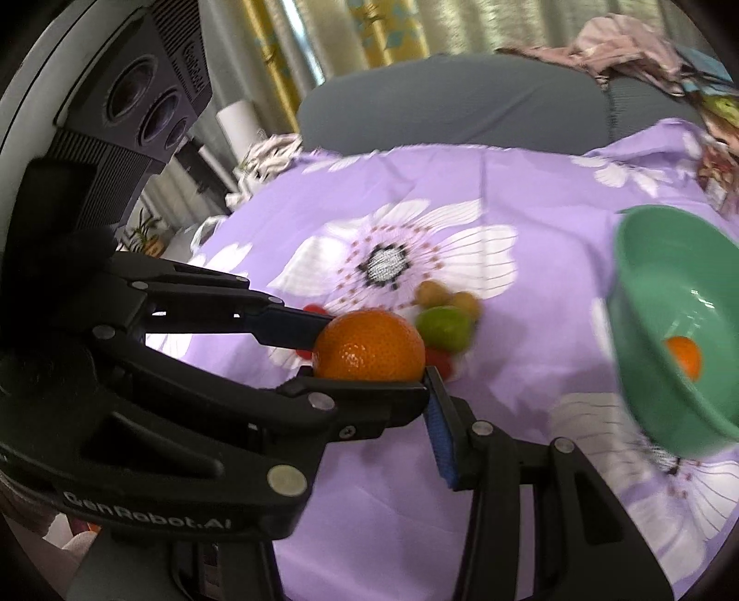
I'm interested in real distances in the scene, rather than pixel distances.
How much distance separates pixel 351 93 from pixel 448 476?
74.5 centimetres

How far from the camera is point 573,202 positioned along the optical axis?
27.4 centimetres

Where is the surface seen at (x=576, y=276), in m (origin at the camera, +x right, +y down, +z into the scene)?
(0.159, -0.020, 0.177)

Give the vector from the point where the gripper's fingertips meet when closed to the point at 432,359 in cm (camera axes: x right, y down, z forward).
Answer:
(3.9, 0.1, 5.1)

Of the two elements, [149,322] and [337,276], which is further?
[337,276]

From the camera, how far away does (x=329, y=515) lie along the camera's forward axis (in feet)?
0.432

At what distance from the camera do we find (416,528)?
0.383ft

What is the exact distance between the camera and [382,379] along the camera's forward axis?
96 mm

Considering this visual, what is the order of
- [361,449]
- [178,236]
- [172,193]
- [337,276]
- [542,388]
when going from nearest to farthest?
[542,388] → [361,449] → [337,276] → [172,193] → [178,236]

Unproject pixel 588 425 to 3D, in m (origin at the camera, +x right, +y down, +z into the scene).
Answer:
(0.114, 0.064, 0.106)

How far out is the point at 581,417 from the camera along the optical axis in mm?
111

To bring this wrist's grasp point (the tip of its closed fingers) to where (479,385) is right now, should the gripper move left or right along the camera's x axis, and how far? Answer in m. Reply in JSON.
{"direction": "right", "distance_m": 0.071}

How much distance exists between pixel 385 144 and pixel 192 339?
0.559 metres

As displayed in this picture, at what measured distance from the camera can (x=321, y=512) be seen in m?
0.134

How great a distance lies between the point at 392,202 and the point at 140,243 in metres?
2.311

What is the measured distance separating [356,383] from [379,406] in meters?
0.010

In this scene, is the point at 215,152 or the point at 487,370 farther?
the point at 215,152

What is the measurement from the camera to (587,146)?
1.227 ft

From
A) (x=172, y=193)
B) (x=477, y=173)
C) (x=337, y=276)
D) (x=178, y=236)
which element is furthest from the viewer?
(x=178, y=236)

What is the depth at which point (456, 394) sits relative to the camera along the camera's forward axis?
0.176 m

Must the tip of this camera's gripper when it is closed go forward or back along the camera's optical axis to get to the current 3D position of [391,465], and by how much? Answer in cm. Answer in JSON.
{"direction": "forward", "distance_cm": 2.2}

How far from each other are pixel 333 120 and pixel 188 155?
918mm

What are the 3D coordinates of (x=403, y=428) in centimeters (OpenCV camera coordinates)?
(2.1, 8.0, 16.7)

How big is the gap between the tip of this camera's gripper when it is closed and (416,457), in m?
0.066

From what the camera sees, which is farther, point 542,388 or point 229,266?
point 229,266

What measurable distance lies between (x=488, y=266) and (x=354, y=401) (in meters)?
0.193

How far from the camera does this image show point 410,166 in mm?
448
